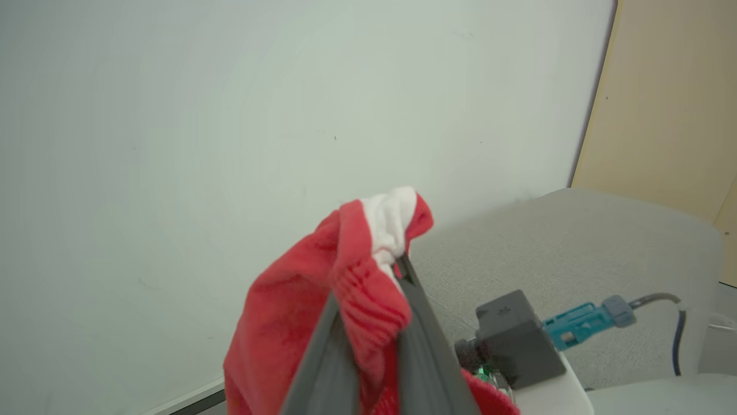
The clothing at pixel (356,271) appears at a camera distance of 2.7 in.
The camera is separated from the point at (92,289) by 18.1 in.
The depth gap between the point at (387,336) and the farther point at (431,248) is 24.2 in.
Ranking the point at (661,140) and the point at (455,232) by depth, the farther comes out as the point at (661,140).
